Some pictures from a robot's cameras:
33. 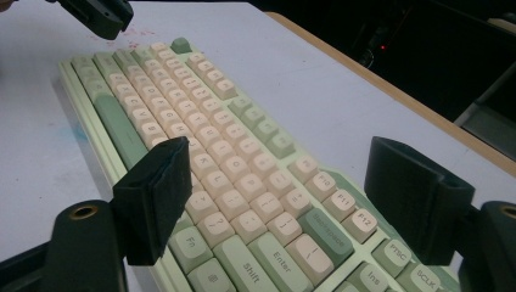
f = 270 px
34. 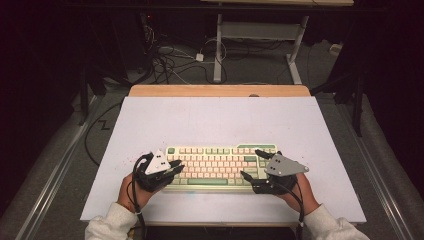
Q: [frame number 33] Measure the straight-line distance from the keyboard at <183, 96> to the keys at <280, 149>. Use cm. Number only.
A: 10.2
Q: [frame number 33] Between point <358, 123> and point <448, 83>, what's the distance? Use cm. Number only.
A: 148.6
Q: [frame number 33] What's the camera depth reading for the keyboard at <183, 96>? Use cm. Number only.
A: 24.1
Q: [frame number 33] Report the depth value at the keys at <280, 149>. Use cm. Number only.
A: 21.4
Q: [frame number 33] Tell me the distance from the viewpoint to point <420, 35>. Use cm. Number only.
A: 160.1
